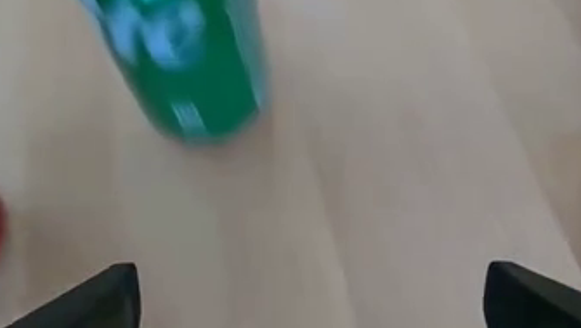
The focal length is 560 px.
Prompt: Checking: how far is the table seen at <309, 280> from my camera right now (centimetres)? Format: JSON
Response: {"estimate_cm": 23.8}

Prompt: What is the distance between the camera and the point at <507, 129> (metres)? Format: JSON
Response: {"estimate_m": 0.264}

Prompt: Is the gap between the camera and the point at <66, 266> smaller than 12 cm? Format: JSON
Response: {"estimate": false}

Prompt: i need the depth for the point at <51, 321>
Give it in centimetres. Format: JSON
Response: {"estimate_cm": 7.7}

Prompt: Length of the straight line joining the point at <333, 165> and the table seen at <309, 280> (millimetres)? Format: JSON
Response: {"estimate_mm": 55}

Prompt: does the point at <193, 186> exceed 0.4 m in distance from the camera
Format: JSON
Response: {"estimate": false}

